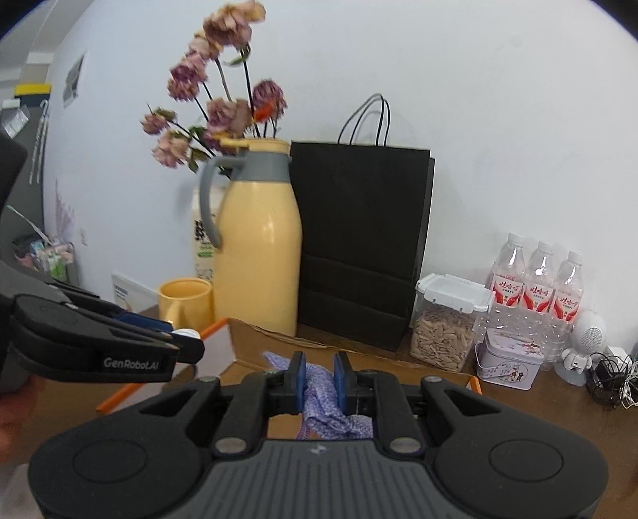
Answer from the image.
(1) Checking: how far is the spot at (379, 72) from my camera right now?
Solution: roughly 459 mm
(2) Need to know the nearer one: the spot at (76, 246) or the spot at (235, 42).
Solution: the spot at (235, 42)
(3) Calculate the distance from the spot at (538, 251) to the spot at (235, 42).
Solution: roughly 583 mm
(4) How far into the scene is the spot at (185, 76), counting from the camera?
Solution: roughly 359 mm
